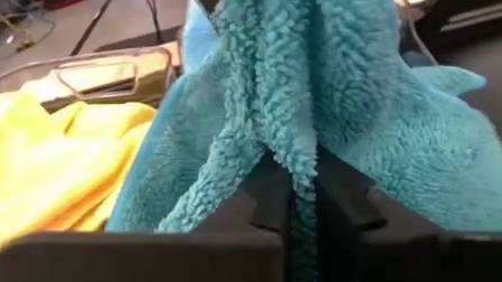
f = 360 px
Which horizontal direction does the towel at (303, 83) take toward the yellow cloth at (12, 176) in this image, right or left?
Left.
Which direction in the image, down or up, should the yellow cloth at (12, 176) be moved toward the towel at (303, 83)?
Up.
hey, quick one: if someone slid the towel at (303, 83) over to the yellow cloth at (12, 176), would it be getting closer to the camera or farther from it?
Farther.
